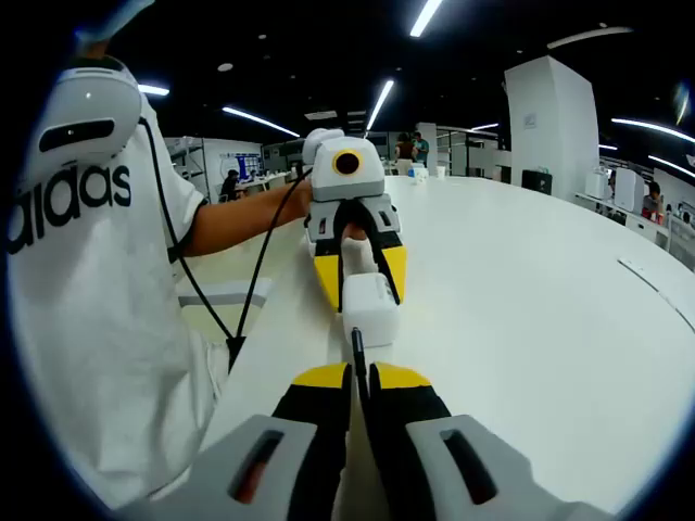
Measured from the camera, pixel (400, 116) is 539.8 cm away.
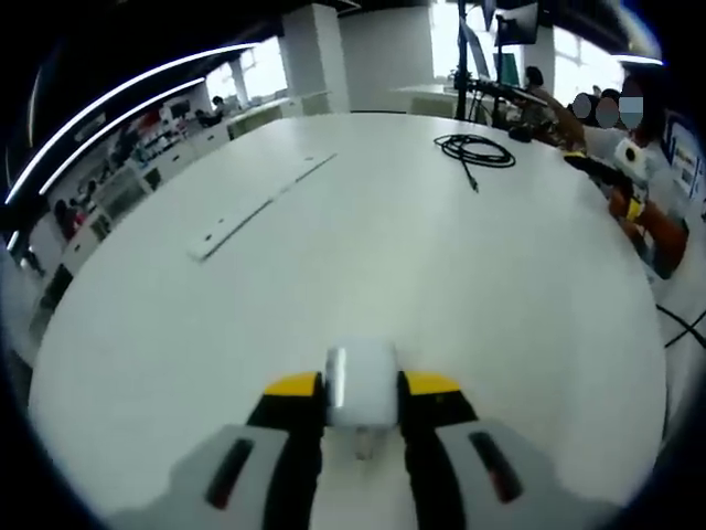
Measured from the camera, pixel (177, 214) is 34.7 cm away.
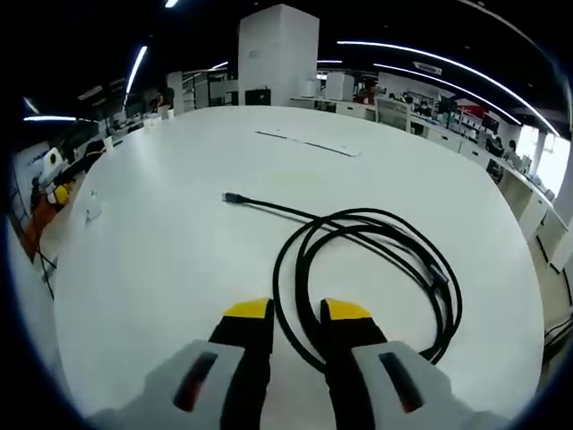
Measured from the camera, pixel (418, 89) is 409.0 cm away.
